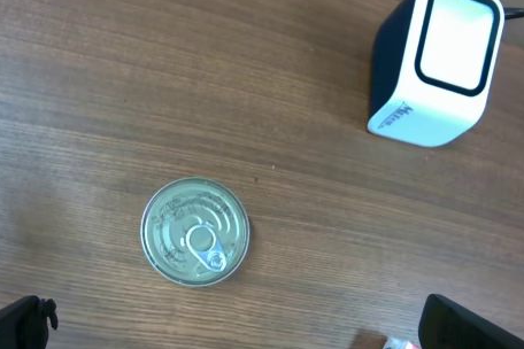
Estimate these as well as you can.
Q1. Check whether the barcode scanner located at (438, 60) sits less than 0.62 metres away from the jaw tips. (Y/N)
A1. Y.

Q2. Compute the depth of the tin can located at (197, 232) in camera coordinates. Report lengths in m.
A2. 0.258

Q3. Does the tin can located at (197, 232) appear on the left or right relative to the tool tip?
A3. left

